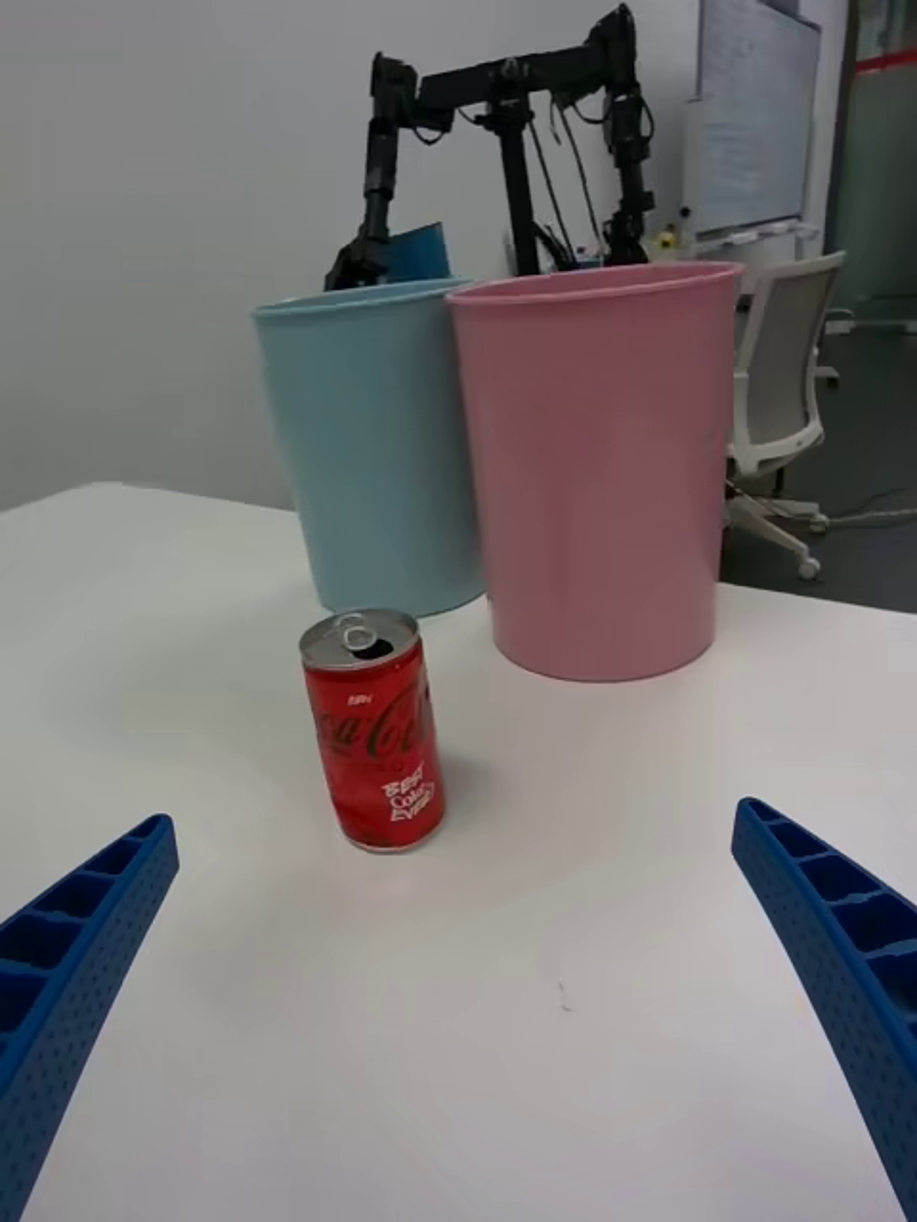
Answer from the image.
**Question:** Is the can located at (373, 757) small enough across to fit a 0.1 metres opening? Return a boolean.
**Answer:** True

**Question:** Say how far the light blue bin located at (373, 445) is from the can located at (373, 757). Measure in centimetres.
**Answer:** 24.8

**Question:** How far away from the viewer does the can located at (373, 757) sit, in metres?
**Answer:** 0.322

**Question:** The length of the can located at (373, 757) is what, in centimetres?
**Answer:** 11.1

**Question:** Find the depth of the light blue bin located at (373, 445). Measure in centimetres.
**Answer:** 49.8

